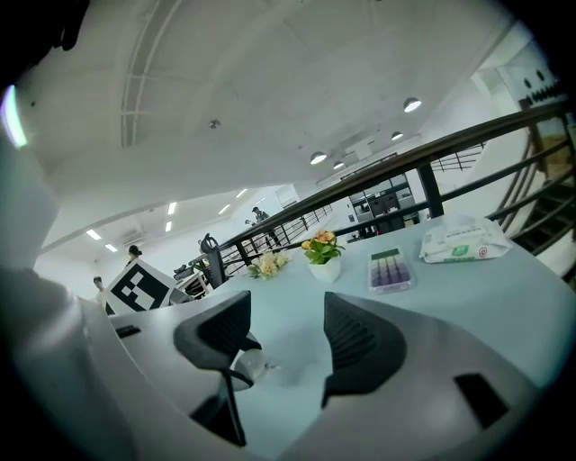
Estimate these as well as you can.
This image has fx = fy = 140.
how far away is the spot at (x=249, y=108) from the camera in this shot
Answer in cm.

about 221.5 cm

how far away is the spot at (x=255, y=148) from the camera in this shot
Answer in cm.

about 337.2 cm

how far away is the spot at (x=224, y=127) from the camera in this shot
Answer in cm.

about 235.8 cm

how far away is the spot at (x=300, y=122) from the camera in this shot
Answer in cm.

about 322.2 cm

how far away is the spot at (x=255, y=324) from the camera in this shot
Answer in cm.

about 30.6 cm

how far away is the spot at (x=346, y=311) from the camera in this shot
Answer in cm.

about 7.1 cm

